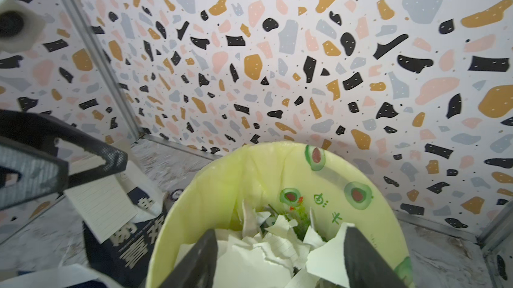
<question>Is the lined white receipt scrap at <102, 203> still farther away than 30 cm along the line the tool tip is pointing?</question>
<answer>No.</answer>
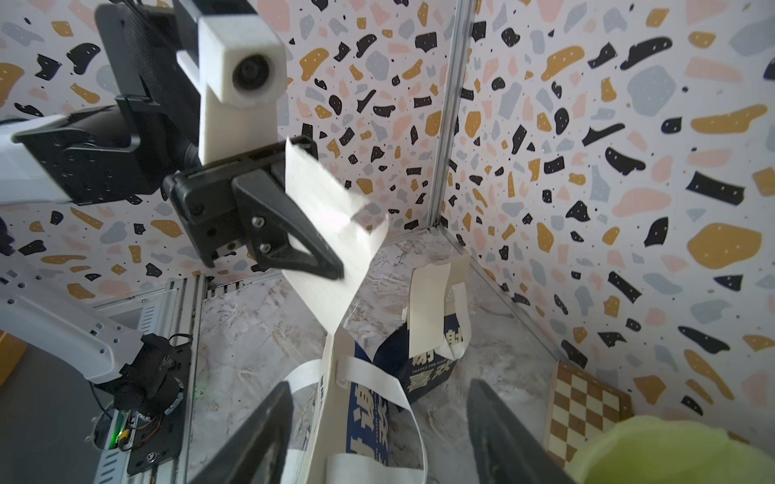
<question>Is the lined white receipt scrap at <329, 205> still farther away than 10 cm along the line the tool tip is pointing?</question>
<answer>No.</answer>
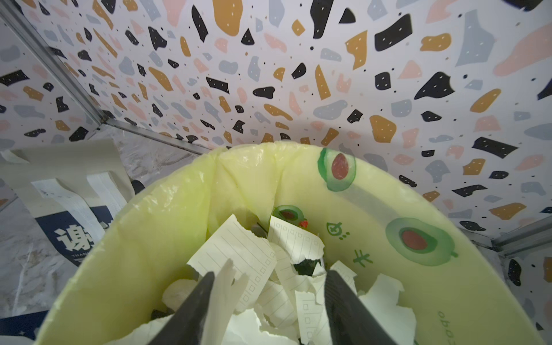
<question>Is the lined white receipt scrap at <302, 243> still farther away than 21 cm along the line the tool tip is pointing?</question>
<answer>No.</answer>
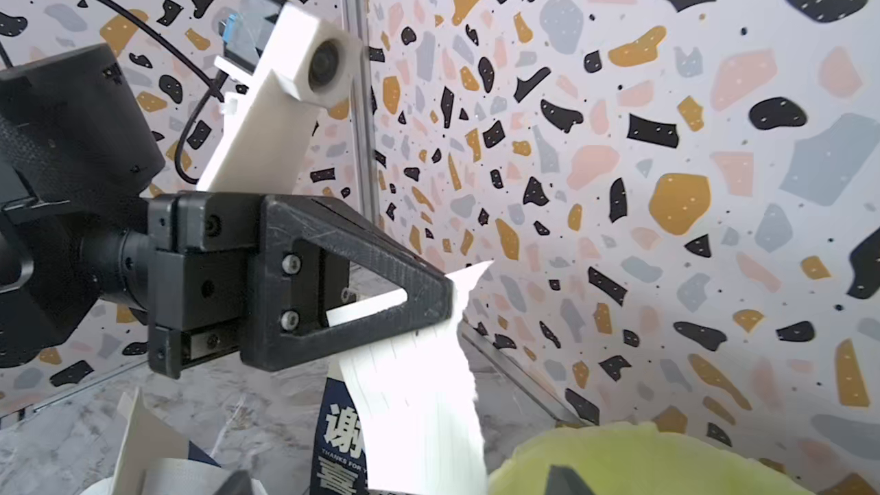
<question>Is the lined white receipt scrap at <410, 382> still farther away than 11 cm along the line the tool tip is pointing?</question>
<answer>No.</answer>
